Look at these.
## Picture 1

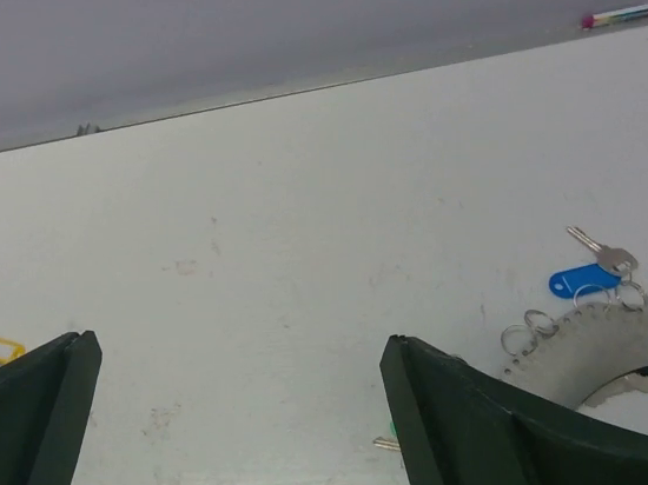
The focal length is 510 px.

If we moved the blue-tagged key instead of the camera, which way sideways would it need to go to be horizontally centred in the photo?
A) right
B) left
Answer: B) left
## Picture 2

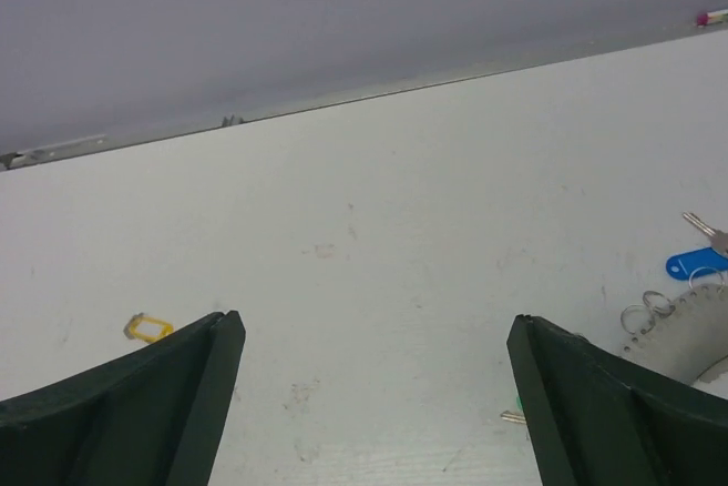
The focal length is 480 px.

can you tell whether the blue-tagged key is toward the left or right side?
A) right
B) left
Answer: A) right
